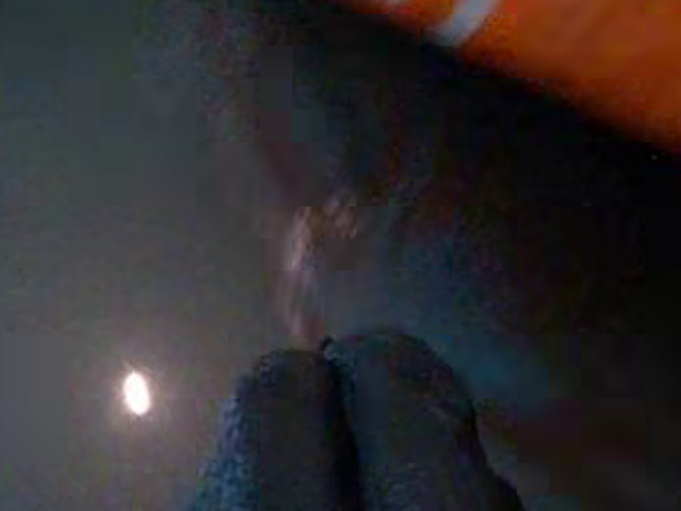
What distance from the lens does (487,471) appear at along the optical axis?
0.232 ft

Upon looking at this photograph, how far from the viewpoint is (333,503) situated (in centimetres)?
6.4

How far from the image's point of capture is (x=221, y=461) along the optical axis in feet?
0.228

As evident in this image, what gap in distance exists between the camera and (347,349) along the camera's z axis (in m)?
0.088

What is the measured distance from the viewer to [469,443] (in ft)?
0.241

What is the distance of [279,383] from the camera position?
77mm
